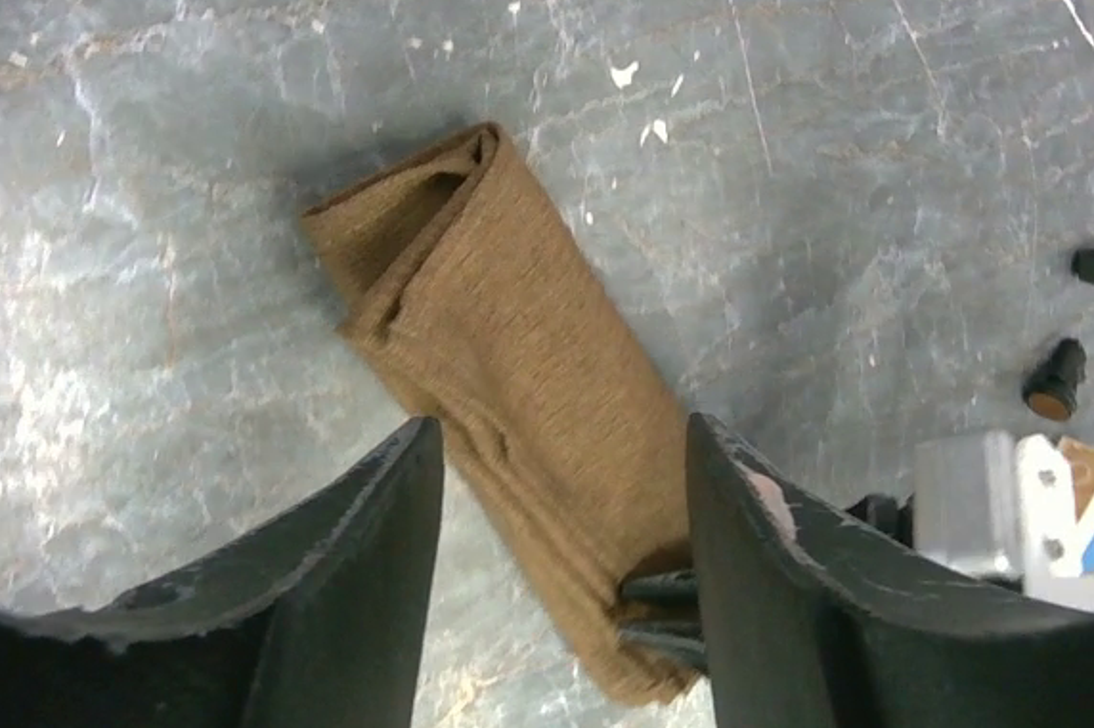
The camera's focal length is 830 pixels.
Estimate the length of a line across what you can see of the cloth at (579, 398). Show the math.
Physical size ≈ 8.0 cm
Edge pixels: (462, 472), (645, 357)
Apparent size = sqrt((645 - 462)^2 + (472 - 357)^2) = 216 px
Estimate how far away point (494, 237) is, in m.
0.269
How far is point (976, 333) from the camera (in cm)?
41.1
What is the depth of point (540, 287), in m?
0.284
